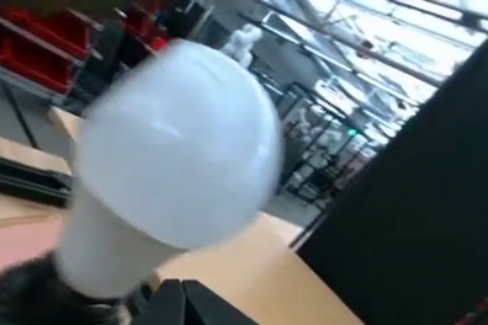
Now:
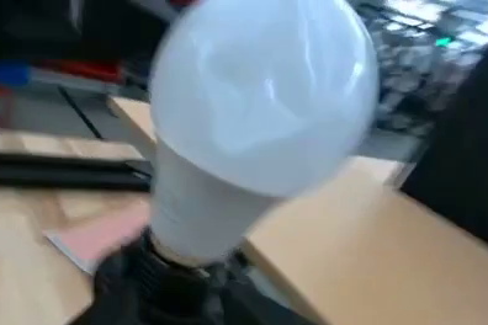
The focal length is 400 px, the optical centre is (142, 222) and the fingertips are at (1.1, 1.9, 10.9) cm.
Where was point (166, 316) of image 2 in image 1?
out of view
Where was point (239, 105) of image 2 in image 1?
[159, 163]
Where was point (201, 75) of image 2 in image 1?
[132, 132]
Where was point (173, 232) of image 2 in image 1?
[77, 263]
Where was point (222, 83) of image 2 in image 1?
[149, 141]
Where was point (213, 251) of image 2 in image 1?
[114, 289]
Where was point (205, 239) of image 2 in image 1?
[107, 276]
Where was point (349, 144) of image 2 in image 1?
[250, 210]
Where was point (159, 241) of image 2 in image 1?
[62, 269]
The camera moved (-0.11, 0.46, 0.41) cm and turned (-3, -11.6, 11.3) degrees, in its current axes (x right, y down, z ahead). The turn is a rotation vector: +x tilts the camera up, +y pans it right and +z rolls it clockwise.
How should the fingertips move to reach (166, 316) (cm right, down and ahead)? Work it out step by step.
Same point in image 1: out of view, so can't triangulate
Depth by eye: about 13.2 cm
Right of the camera = (x - centre x) * depth / focal length = (166 - 142) * 13.2 / 400 = 0.8 cm
Down from the camera = (y - centre y) * depth / focal length = (316 - 222) * 13.2 / 400 = 3.1 cm
Offset = (right, down, depth) - fingertips = (0.8, 3.1, 13.2) - (1.1, 1.9, 10.9) = (-0.3, 1.2, 2.3) cm
Is that point where the fingertips would close? no
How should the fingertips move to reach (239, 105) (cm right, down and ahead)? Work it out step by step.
Same point in image 1: (159, 163)
Lens distortion: small
Without the rotation = (159, 163) rotated by (3, 11.6, -11.3) degrees = (227, 129)
Disparity in y = 129 - 105 = 24 px
Pixels from centre = 129 - 222 = -93 px
Depth = (focal length * move down - pixels from centre * move ahead) / disparity = (400 * 0.46 - (-93) * 0.41) / 24 = (184 - (-38.13)) / 24 = 222.13 / 24 = 9.3 cm
Right of the camera = (x - centre x) * depth / focal length = (239 - 142) * 9.3 / 400 = 2.3 cm
Down from the camera = (y - centre y) * depth / focal length = (105 - 222) * 9.3 / 400 = -2.7 cm
Offset = (right, down, depth) - fingertips = (2.3, -2.7, 9.3) - (1.1, 1.9, 10.9) = (1.2, -4.6, -1.6) cm
Is that point where the fingertips would close? no
